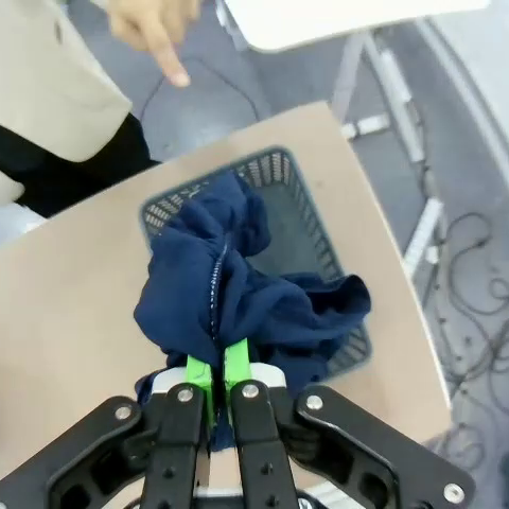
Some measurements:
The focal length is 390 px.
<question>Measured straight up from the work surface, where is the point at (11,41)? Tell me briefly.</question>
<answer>The point at (11,41) is 22.7 centimeters above the work surface.</answer>
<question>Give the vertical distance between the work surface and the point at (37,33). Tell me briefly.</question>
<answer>Relative to the work surface, the height of the point at (37,33) is 19.7 centimeters.</answer>
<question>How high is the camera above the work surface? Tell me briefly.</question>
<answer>The camera is 59.9 centimeters above the work surface.</answer>
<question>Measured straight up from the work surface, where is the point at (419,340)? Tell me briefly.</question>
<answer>Measured up from the work surface, the point at (419,340) is at 0.0 centimeters.</answer>
